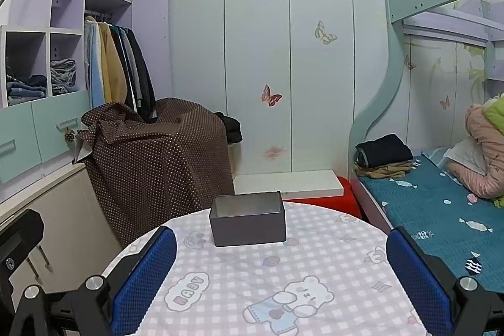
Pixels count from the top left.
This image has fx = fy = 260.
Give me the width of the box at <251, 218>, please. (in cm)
13.9 centimeters

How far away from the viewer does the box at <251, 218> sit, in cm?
Depth: 46.8 centimeters.

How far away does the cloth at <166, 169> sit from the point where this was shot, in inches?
About 33.7 inches from the camera.

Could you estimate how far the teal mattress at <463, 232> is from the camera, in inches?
It's roughly 33.1 inches from the lens.

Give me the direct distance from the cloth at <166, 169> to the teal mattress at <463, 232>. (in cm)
Best guess: 117.1 centimeters.

